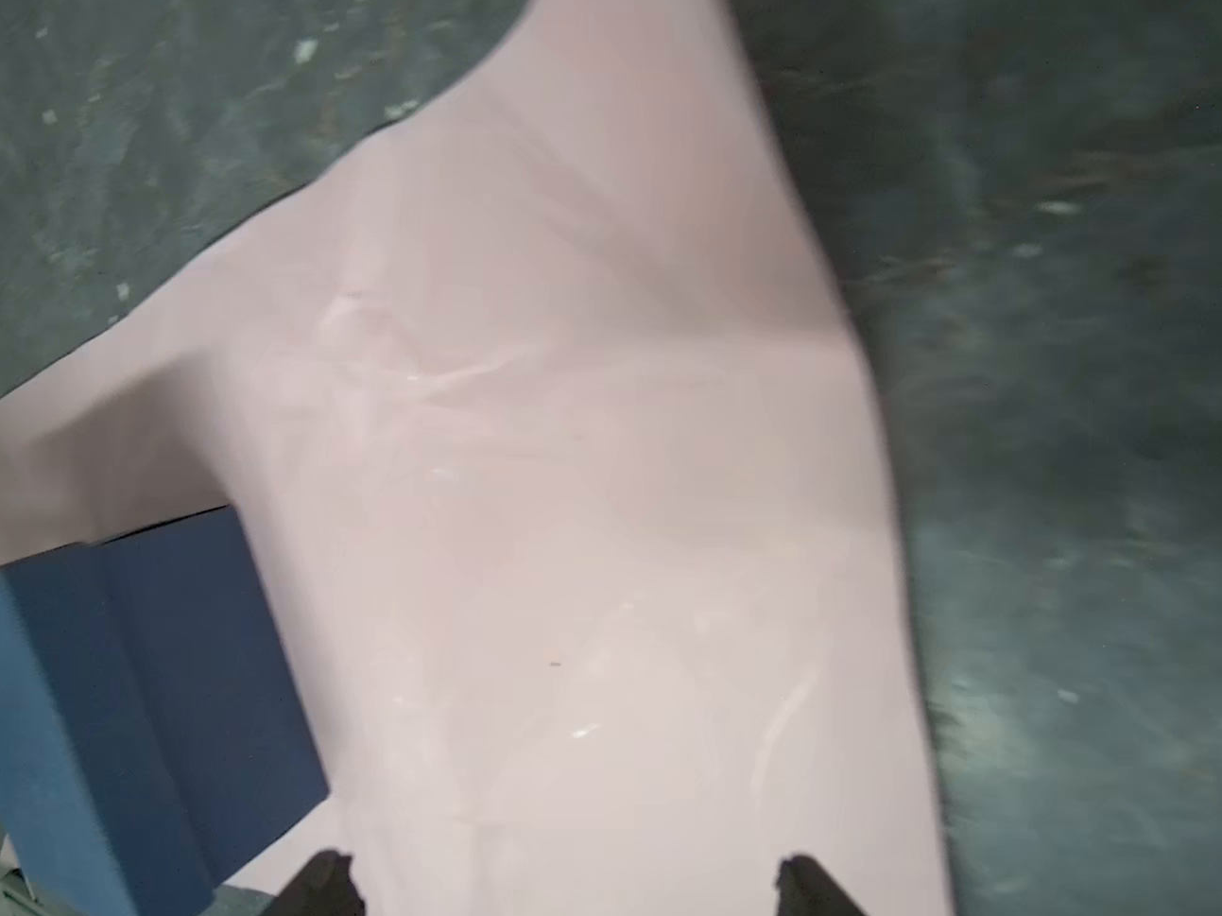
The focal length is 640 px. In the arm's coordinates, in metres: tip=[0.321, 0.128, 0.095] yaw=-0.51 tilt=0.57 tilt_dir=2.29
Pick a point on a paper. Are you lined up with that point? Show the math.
Paper: pixel (506, 374)
Where the gripper would land: (730, 640)
Gap right in the image ≈ -0.068 m
Gap up in the image ≈ 0.062 m
Image right, in the arm's axes = (cos(yaw), sin(yaw)) = (cos(-0.51), sin(-0.51)) = (0.873, -0.488)
Image up, in the arm's axes = (-sin(yaw), cos(yaw)) = (0.488, 0.873)
Move = gap right × image right + gap up × image up = -0.068 × (0.873, -0.488) + 0.062 × (0.488, 0.873) = (-0.029, 0.087) m
Goal = tip + move = (0.321, 0.128) + (-0.029, 0.087) = (0.292, 0.215) m
Distance to move = √((-0.029)² + 0.087²) = 0.092 m
Lined up (within 0.02 m)? 0.092 ≥ 0.02, so no
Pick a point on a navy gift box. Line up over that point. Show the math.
Navy gift box: pixel (109, 654)
Where the gripper would land: (730, 640)
Gap right in the image ≈ -0.192 m
Gap up in the image ≈ -0.026 m
Image right, in the arm's axes = (cos(yaw), sin(yaw)) = (cos(-0.51), sin(-0.51)) = (0.873, -0.488)
Image up, in the arm's axes = (-sin(yaw), cos(yaw)) = (0.488, 0.873)
Move = gap right × image right + gap up × image up = -0.192 × (0.873, -0.488) + (-0.026) × (0.488, 0.873) = (-0.180, 0.071) m
Goal = tip + move = (0.321, 0.128) + (-0.180, 0.071) = (0.141, 0.199) m
Distance to move = √((-0.180)² + 0.071²) = 0.193 m
Lined up to begin with (within 0.02 m)? 0.193 ≥ 0.02, so no
